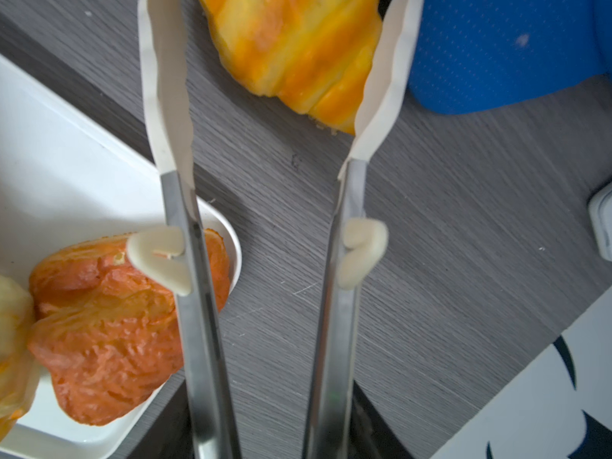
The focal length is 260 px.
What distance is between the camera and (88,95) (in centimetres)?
12.0

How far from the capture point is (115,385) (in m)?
0.122

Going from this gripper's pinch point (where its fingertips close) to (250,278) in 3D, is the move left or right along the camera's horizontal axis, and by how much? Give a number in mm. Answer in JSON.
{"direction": "left", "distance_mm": 25}

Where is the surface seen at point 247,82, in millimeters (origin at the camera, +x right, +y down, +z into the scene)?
(-28, -63, 116)

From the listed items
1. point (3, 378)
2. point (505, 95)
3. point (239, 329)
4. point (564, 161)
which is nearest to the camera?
point (3, 378)

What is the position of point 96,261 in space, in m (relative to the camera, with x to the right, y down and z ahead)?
(-0.111, 0.016, 0.121)

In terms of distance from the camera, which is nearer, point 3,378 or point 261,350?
point 3,378

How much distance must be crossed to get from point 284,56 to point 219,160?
0.213ft

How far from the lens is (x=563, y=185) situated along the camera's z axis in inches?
8.66

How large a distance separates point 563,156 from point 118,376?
1.036ft

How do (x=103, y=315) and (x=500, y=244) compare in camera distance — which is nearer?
(x=103, y=315)

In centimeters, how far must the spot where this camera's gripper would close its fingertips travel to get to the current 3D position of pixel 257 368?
12.2

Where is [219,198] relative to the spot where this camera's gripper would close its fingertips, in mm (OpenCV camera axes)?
(-40, -69, 61)

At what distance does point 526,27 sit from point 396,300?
6.48 inches

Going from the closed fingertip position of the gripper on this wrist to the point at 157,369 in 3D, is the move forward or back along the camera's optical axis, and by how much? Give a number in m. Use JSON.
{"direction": "forward", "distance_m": 0.038}

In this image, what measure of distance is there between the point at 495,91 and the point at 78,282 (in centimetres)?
24.4

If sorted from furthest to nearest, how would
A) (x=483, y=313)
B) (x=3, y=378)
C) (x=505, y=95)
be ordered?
(x=483, y=313) → (x=505, y=95) → (x=3, y=378)

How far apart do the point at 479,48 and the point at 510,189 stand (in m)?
0.107

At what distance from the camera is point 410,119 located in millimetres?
171

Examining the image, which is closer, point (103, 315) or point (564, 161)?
point (103, 315)

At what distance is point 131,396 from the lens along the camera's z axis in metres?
0.130

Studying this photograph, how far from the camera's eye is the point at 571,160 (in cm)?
21.4

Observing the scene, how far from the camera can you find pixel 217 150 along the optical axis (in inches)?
5.73

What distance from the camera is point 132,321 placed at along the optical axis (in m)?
0.121

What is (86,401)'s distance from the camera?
12.4 centimetres

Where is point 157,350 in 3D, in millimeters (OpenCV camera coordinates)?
(-80, 61, 127)

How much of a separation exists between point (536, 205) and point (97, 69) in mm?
301
